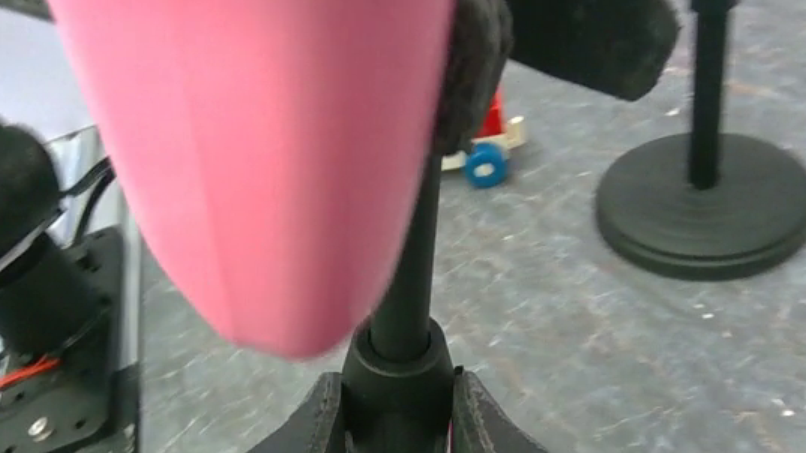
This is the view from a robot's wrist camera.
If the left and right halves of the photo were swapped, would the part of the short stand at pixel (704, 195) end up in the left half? Yes
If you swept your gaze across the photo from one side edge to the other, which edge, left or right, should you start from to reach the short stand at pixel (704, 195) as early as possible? Right
